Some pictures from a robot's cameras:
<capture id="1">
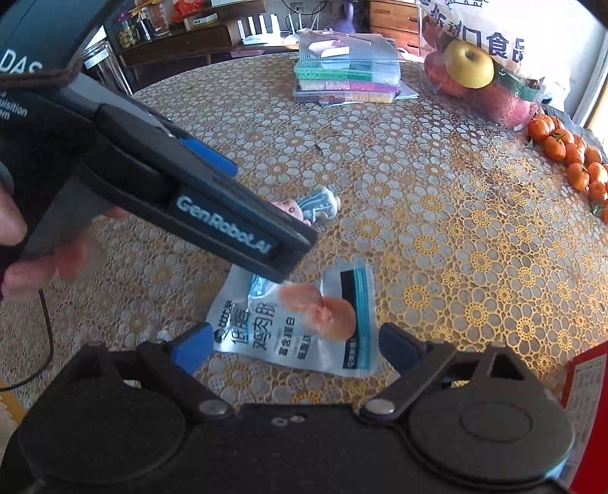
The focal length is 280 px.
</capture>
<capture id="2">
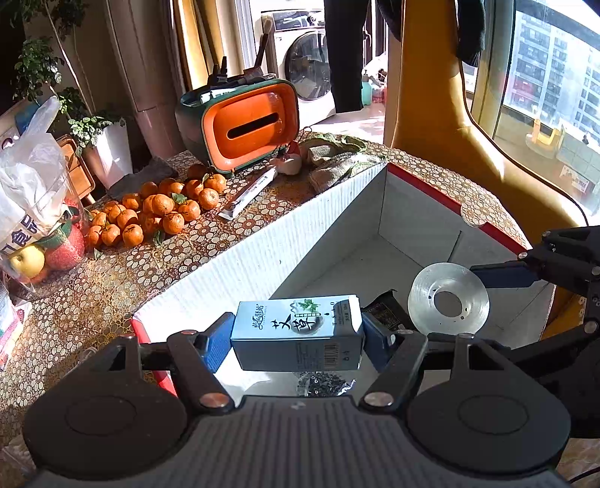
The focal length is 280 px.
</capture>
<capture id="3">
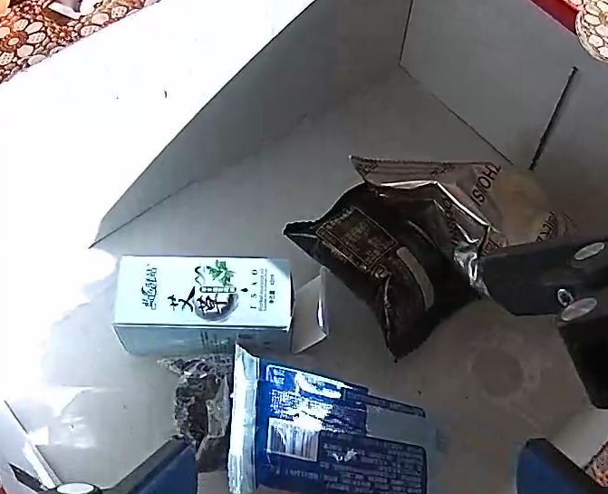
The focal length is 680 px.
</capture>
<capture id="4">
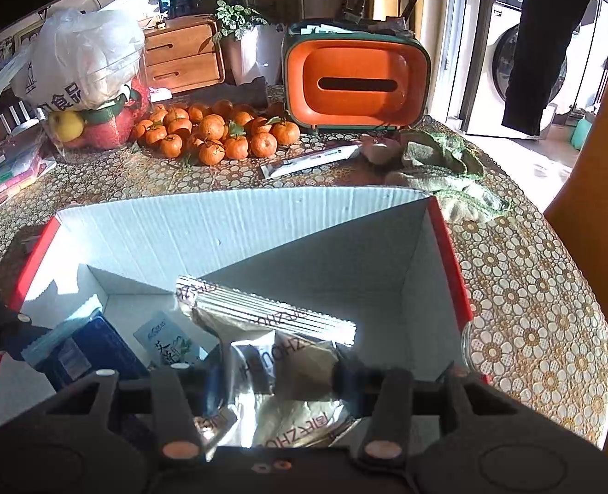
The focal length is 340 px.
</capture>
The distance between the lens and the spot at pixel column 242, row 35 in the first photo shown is 1355 millimeters.
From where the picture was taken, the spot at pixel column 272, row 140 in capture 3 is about 344 millimeters away.
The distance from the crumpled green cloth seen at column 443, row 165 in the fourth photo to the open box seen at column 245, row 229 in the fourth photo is 238 millimeters.
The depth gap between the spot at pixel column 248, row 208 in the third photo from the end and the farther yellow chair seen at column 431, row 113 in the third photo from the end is 119 millimeters.
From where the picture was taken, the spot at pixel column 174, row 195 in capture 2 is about 404 millimeters away.
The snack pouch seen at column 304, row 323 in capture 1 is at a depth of 172 millimeters.
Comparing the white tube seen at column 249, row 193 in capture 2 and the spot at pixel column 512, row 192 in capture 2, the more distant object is the spot at pixel column 512, row 192 in capture 2.
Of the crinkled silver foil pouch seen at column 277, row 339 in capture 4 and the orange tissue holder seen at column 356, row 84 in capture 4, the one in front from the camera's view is the crinkled silver foil pouch.
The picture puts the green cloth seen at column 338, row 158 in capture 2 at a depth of 410 millimeters.
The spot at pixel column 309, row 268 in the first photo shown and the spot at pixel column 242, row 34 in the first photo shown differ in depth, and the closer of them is the spot at pixel column 309, row 268 in the first photo shown.
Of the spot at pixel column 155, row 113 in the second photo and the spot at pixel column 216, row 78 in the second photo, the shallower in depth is the spot at pixel column 216, row 78 in the second photo.
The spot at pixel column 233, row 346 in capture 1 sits 181 millimeters from the camera.
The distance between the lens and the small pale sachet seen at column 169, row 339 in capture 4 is 224 millimeters.
